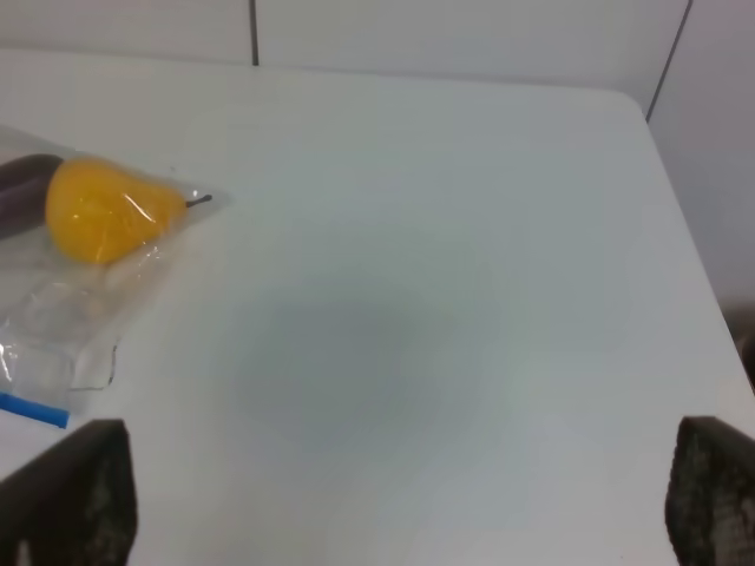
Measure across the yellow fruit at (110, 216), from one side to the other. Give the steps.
Physical size ≈ 7.1 cm
Opposite edges: (92, 262), (128, 171)
Size in the image = √((128 - 92)² + (262 - 171)²) = 98 px
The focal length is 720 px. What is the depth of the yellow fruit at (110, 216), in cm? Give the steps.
Distance = focal length × physical size / size in the image = 720 × 7.1 / 98 = 52.2 cm
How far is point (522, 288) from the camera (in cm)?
52.3
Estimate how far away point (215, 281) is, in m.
0.51
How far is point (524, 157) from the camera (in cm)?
63.1
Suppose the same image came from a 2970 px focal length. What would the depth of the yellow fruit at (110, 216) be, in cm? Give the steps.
Distance = focal length × physical size / size in the image = 2970 × 7.1 / 98 = 215.2 cm
